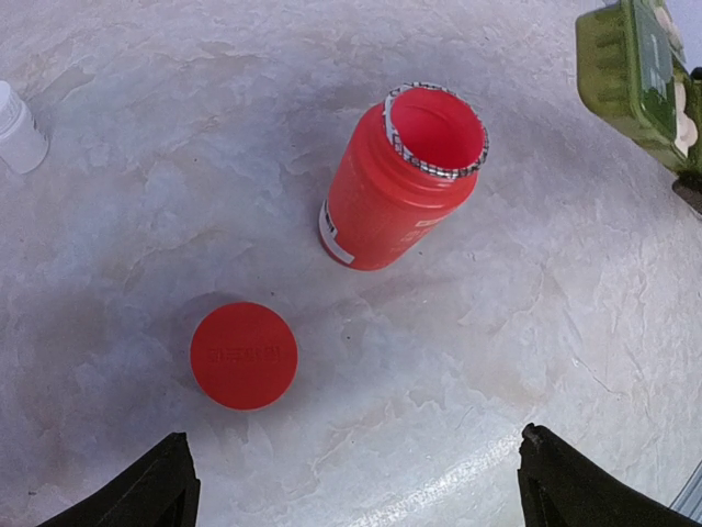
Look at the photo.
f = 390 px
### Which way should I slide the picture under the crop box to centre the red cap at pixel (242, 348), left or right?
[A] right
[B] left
A

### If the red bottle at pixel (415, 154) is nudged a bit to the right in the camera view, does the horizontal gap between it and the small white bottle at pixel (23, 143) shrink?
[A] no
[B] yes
A

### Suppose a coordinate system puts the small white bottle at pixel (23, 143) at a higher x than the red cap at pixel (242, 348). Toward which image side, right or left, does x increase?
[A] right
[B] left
B

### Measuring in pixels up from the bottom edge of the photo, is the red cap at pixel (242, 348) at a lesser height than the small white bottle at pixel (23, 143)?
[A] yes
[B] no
A

